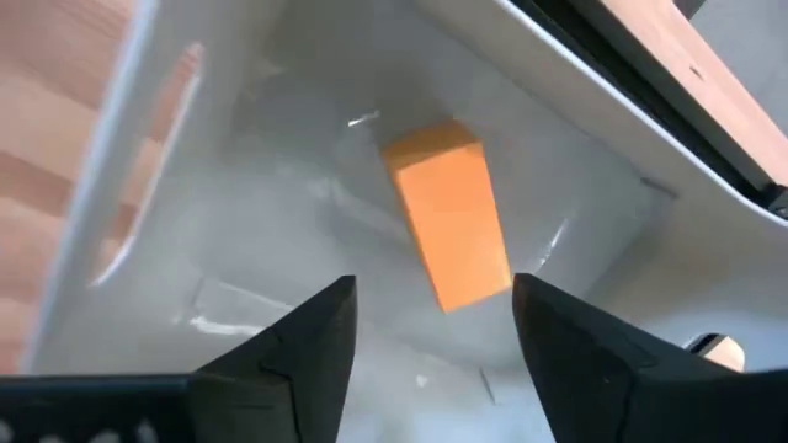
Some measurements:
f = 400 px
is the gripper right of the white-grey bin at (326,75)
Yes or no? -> Yes.
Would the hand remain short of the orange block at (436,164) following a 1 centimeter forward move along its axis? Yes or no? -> Yes.
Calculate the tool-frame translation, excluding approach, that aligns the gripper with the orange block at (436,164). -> The gripper should go 1 millimeter to the right and 29 millimeters up.
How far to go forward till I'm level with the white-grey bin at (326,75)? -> 50 millimeters in the pointing direction.
